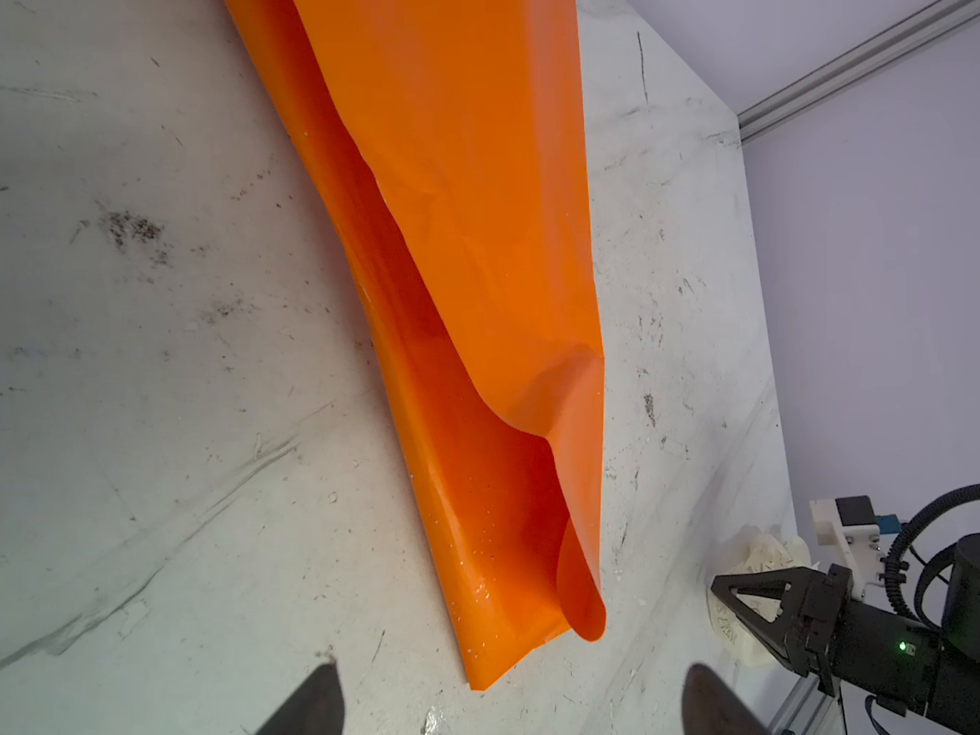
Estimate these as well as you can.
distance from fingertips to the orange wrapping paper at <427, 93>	0.208 m
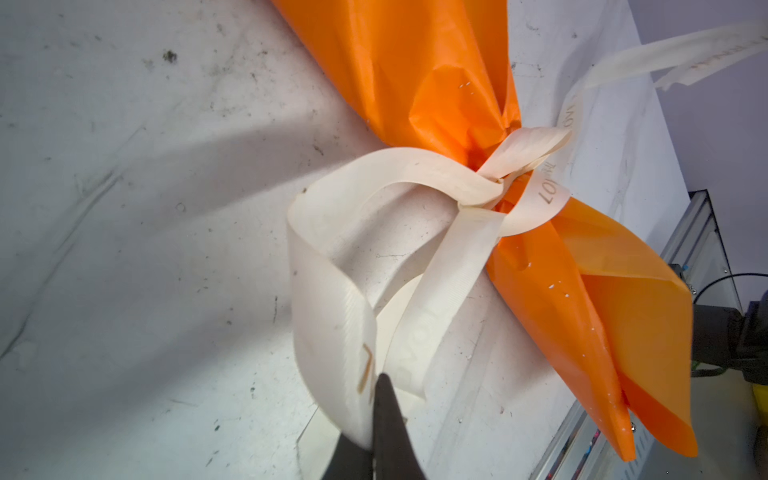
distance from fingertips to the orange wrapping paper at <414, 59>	0.140 m
